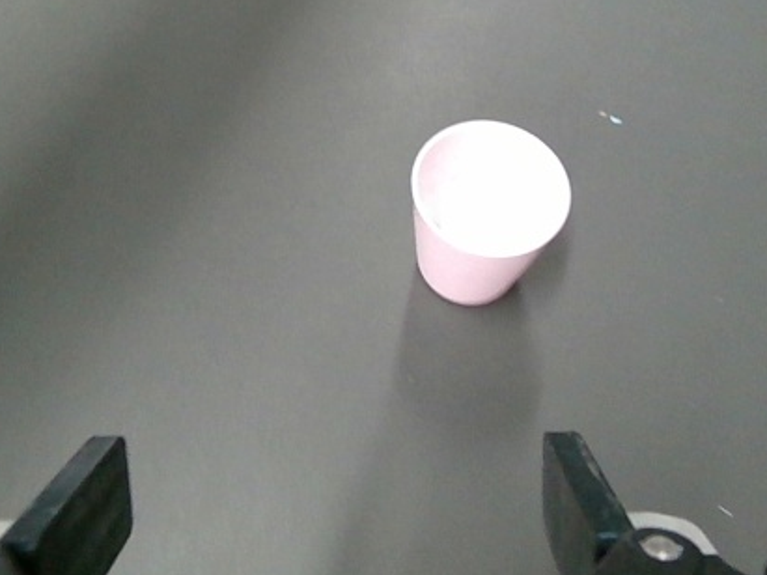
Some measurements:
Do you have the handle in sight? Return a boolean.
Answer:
False
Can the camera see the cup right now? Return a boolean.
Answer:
True
